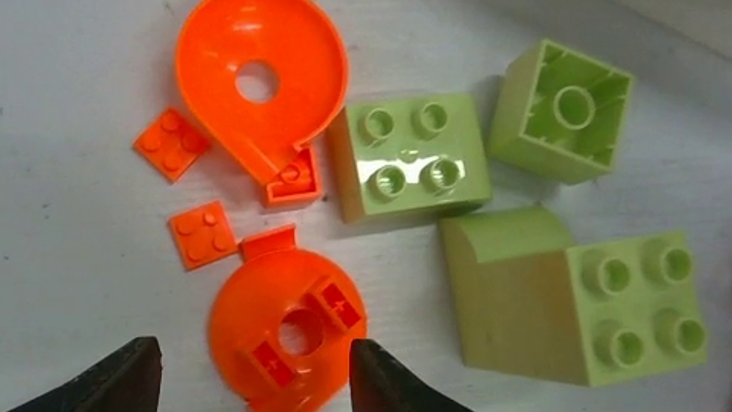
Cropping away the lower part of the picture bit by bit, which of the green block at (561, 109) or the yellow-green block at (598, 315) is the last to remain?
the green block
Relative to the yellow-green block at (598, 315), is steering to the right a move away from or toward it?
toward
